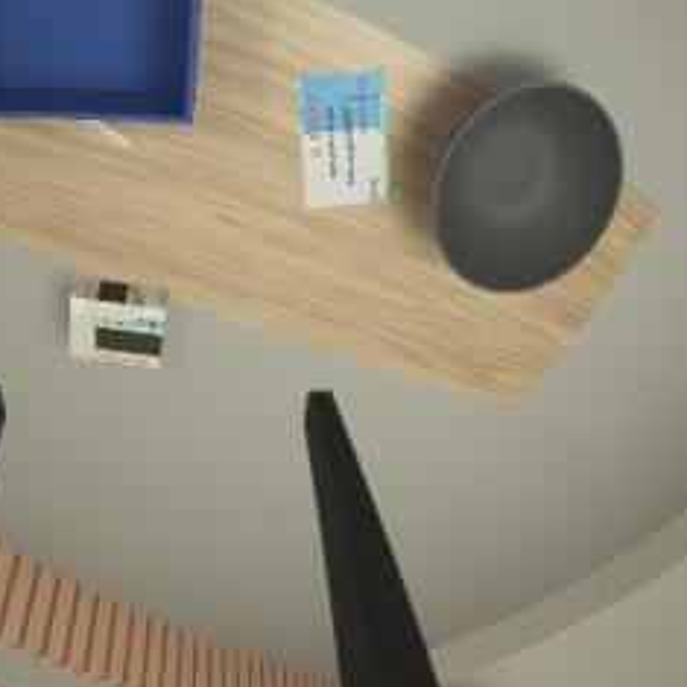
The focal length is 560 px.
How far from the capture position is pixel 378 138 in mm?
334

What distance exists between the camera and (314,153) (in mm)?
332

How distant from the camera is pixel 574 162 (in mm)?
357

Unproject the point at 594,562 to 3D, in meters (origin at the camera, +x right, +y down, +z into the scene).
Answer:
(0.425, 0.361, 0.831)

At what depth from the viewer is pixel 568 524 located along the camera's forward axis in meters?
0.711

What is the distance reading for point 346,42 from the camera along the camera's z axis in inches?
11.55

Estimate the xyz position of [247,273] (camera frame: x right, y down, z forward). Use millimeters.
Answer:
(-65, -48, 377)

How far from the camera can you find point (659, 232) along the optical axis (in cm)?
43.3

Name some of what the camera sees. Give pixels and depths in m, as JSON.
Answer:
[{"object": "box", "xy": [118, 323], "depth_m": 0.352}, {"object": "plug", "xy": [109, 133], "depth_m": 0.289}, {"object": "bowl", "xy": [527, 185], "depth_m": 0.373}, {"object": "card", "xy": [343, 138], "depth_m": 0.330}]

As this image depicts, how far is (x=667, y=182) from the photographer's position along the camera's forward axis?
40.4 cm

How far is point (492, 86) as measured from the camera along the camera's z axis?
0.328m

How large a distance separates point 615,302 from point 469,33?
276 mm

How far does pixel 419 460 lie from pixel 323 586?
0.843 feet

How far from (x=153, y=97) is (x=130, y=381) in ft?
0.755
